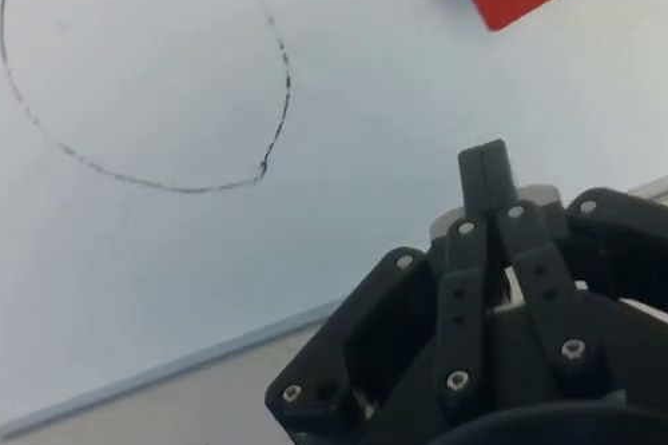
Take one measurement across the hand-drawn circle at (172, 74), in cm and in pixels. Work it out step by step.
Real span ≈ 13.2 cm
Endpoints: (12, 74), (285, 74)
Span in pixels = 285 - 12 = 273 px
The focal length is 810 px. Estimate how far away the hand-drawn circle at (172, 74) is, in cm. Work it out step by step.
Depth = focal length · real span / span in pixels = 810 · 13.2 / 273 = 39.2 cm
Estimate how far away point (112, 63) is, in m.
0.399
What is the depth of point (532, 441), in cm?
11.6
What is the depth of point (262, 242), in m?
0.487
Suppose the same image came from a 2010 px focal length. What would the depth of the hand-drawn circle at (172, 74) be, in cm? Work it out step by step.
Depth = focal length · real span / span in pixels = 2010 · 13.2 / 273 = 97.2 cm
